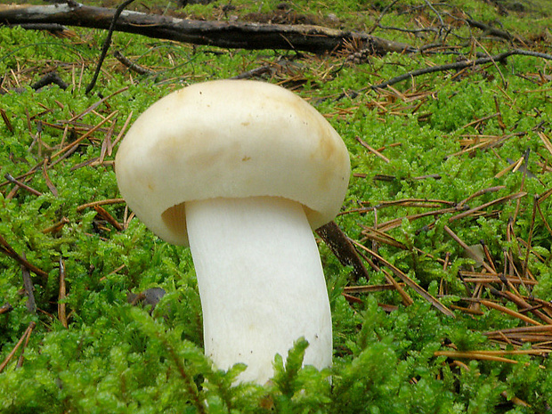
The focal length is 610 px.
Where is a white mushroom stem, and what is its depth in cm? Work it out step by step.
Location: (258, 282)
Opposite edges: (233, 198), (272, 373)
Apparent span = sqrt((272 - 233)^2 + (373 - 198)^2) = 179 px
Real span ≈ 5.6 cm
Depth = focal length * real span / apparent span = 610 * 5.6 / 179 = 19.1 cm
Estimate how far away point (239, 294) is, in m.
0.190
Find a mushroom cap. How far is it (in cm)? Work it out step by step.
Location: (231, 153)
Opposite edges: (115, 160), (345, 148)
Apparent span = sqrt((345 - 115)^2 + (160 - 148)^2) = 230 px
Real span ≈ 7.0 cm
Depth = focal length * real span / apparent span = 610 * 7.0 / 230 = 18.6 cm
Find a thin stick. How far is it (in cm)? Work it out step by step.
Location: (408, 281)
Opposite edges: (351, 239), (453, 316)
Apparent span = sqrt((453 - 351)^2 + (316 - 239)^2) = 128 px
Real span ≈ 5.2 cm
Depth = focal length * real span / apparent span = 610 * 5.2 / 128 = 24.8 cm
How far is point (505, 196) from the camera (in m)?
0.307
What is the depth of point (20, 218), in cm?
26.0
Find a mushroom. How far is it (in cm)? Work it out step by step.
Location: (243, 211)
Opposite edges: (203, 83), (304, 363)
Apparent span = sqrt((304 - 203)^2 + (363 - 83)^2) = 298 px
Real span ≈ 9.2 cm
Depth = focal length * real span / apparent span = 610 * 9.2 / 298 = 18.8 cm
